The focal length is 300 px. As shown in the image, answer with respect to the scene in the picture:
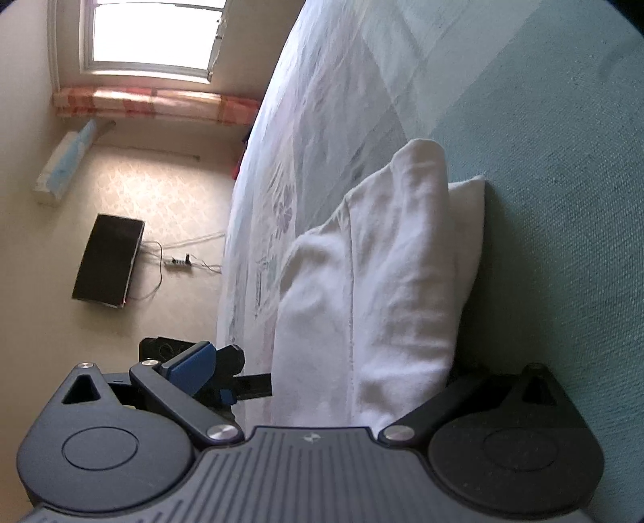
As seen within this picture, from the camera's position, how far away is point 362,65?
0.288 m

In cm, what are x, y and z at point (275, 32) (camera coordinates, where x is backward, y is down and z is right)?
(-182.0, -192.6, -29.6)

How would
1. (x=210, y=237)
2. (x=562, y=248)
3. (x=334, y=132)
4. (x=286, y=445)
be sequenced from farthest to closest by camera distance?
(x=210, y=237) > (x=334, y=132) > (x=562, y=248) > (x=286, y=445)

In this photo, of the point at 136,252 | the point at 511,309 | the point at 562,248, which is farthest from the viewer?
the point at 136,252

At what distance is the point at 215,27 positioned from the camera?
179.9cm

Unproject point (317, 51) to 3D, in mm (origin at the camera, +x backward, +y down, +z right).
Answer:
(-488, -451, 10)

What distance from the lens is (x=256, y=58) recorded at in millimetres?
2043

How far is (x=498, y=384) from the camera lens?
0.248 ft

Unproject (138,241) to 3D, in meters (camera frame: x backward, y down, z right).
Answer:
(-1.976, -0.240, -1.298)

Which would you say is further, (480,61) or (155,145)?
(155,145)

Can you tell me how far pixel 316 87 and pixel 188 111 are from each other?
2.518 m

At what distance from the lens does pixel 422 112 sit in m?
0.186

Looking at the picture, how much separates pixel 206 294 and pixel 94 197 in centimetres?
141.3

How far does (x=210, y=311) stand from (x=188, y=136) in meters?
1.822

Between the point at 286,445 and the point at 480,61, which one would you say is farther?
the point at 480,61

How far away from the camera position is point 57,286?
169.0cm

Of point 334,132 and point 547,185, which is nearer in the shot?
point 547,185

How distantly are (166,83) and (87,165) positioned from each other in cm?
109.7

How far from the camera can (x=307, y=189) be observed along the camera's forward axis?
0.410m

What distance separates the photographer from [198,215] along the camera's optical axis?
2.428 metres

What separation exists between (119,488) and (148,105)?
10.059 ft

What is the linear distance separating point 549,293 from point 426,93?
166 mm

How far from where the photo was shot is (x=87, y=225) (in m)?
1.981
